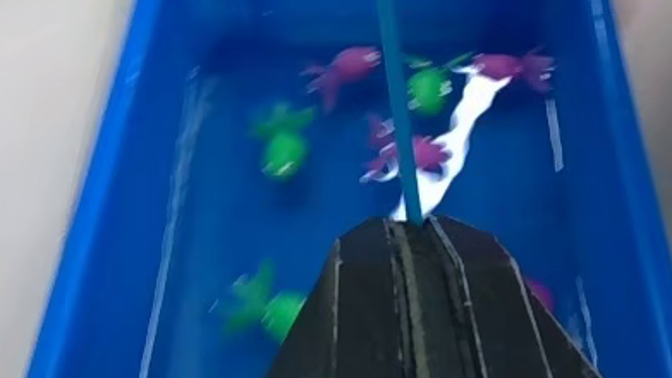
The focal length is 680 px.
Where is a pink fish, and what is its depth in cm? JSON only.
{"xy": [351, 66], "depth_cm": 30.7}
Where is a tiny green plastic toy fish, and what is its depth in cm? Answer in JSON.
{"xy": [286, 146], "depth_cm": 28.3}
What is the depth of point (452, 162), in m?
0.284
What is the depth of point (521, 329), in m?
0.066
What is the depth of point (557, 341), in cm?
6.6
